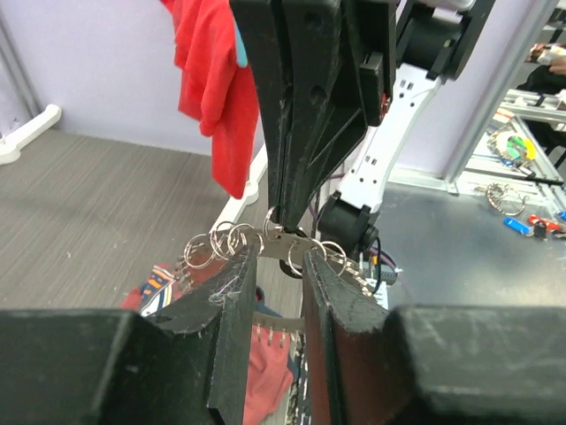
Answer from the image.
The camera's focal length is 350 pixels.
1. Does the gap between the lens and the point at [93, 143] exceed 170 cm? (Y/N)
N
2. How far off is the point at [343, 55] from whoever took this picture?
15.4 cm
3. Work out how far the point at [343, 55] is from the point at [223, 303].
12.3 cm
4. Tell me if the point at [223, 303] is beyond 5.6 cm from the camera. (Y/N)
Y
5. the depth at the point at [27, 215]?
62.2 cm
